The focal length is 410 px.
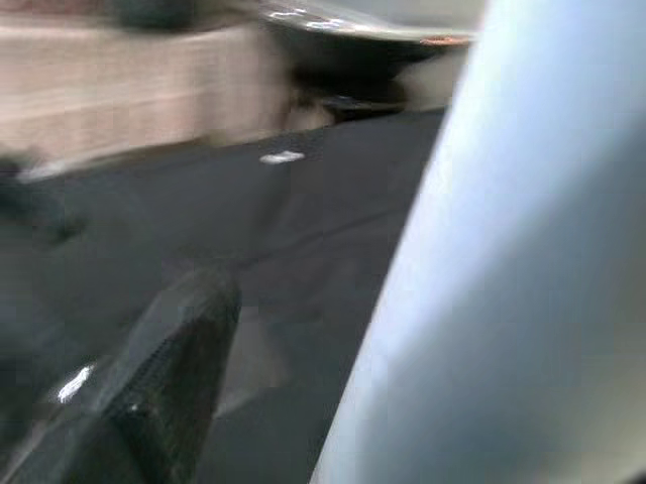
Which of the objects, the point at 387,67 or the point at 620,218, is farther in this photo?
the point at 387,67

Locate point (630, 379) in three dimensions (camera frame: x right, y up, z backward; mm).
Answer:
(51, -24, -67)

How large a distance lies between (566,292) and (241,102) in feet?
3.384

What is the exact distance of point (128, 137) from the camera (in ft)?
2.962

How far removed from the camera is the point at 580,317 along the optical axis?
62 mm

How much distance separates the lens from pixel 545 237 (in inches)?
2.33

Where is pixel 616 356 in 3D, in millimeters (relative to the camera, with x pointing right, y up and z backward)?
(47, -19, -65)

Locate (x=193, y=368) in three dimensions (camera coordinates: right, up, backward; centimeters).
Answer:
(-2.3, -2.3, -7.2)

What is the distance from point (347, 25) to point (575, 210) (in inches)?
28.72

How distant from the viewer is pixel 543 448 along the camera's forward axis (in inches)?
2.96

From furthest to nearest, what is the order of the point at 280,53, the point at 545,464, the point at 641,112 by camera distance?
the point at 280,53 > the point at 545,464 > the point at 641,112

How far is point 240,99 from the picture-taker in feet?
3.274

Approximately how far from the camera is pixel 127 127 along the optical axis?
35.15 inches

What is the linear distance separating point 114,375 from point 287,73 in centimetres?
85.9

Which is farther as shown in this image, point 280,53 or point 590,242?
point 280,53

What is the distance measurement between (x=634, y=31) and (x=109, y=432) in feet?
0.279

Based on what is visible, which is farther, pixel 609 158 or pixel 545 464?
pixel 545 464

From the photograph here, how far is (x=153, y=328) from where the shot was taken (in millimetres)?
69

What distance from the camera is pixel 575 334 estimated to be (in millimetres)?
63

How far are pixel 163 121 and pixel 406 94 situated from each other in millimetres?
551

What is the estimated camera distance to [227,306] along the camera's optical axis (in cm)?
8.6

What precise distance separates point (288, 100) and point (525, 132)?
2.814ft

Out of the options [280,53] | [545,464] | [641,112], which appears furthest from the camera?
[280,53]
